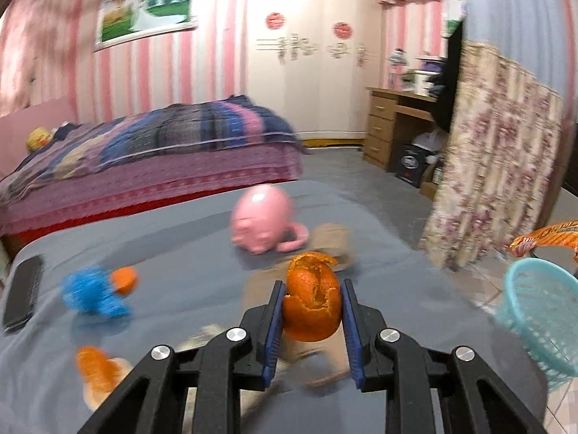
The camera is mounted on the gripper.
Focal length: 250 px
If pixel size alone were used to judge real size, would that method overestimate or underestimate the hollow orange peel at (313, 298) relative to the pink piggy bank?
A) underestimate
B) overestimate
B) overestimate
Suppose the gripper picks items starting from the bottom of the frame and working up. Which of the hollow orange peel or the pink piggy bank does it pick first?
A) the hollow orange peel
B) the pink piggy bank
A) the hollow orange peel
